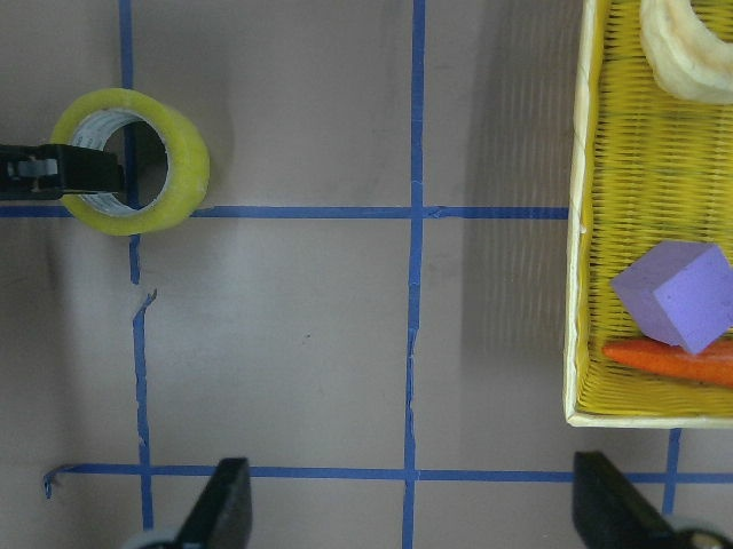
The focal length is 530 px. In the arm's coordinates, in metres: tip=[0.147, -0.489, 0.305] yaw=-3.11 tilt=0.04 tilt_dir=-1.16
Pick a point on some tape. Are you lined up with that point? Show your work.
Tape: pixel (103, 111)
Going straight down, the gripper lands at: (390, 317)
Error right in the picture ≈ -0.215 m
Error up in the picture ≈ 0.171 m
Picture right, in the arm's axes = (cos(yaw), sin(yaw)) = (cos(-3.11), sin(-3.11)) = (-1.000, -0.032)
Picture up, in the arm's axes = (-sin(yaw), cos(yaw)) = (0.032, -1.000)
Move = error right × picture right + error up × picture up = -0.215 × (-1.000, -0.032) + 0.171 × (0.032, -1.000) = (0.220, -0.164) m
Goal = tip + move = (0.147, -0.489) + (0.220, -0.164) = (0.367, -0.653) m
Distance to move = √(0.220² + (-0.164)²) = 0.274 m
Lined up (within 0.02 m)? 0.274 ≥ 0.02, so no
